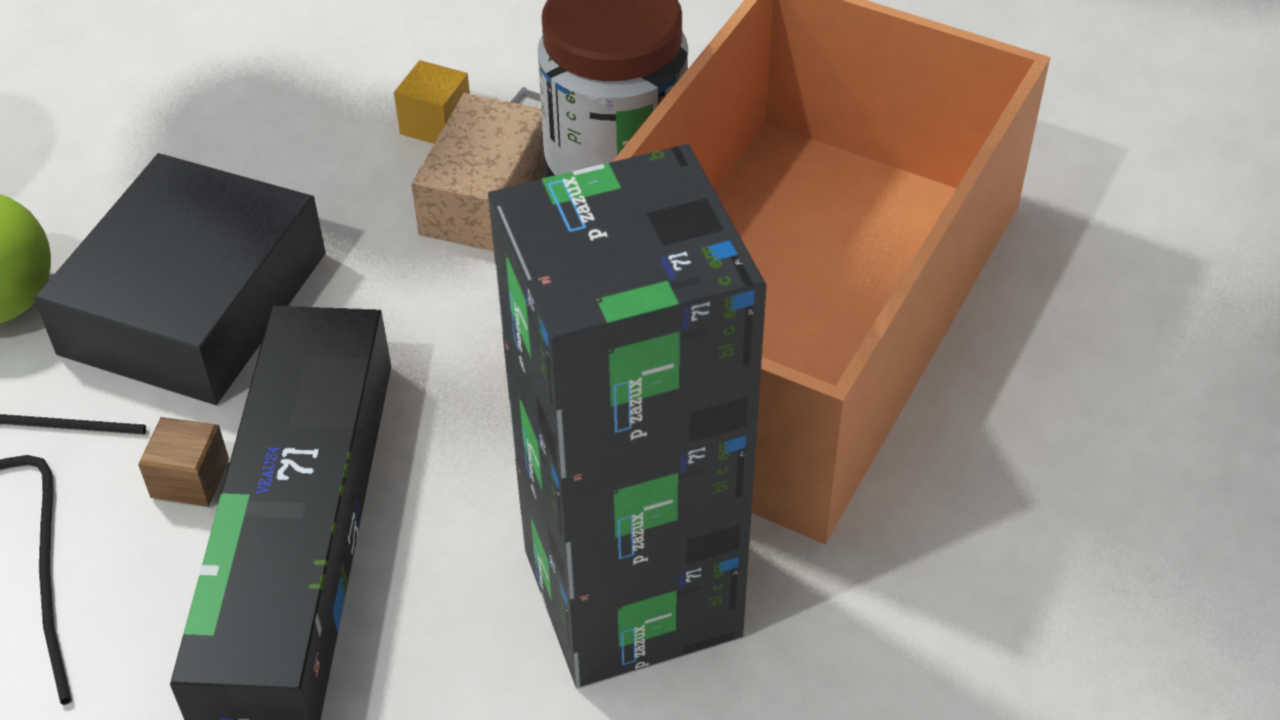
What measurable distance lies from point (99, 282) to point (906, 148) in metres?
0.368

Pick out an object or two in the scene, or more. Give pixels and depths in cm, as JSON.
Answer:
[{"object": "block", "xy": [184, 461], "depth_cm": 67.9}, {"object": "box", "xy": [182, 277], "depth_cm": 72.9}]

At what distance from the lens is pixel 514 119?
80.0 cm

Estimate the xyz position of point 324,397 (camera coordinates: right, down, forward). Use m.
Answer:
(-0.125, 0.015, 0.684)

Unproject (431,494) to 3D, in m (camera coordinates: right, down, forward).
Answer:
(-0.084, 0.055, 0.699)

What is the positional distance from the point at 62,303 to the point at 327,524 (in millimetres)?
169

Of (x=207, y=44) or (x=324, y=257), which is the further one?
(x=207, y=44)

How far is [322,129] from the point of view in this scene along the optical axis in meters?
0.847

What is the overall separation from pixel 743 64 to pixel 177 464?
30.7cm

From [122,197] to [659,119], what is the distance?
0.243 metres

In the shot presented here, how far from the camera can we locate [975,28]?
35.23 inches

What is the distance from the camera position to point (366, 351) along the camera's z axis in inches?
27.55

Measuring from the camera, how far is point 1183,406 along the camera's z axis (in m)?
0.726

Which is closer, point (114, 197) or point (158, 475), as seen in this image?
point (158, 475)

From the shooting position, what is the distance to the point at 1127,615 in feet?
2.158

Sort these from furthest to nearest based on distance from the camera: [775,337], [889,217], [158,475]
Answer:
[889,217] > [775,337] > [158,475]

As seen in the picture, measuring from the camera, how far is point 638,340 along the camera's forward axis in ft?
1.661

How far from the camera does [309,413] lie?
67.8cm
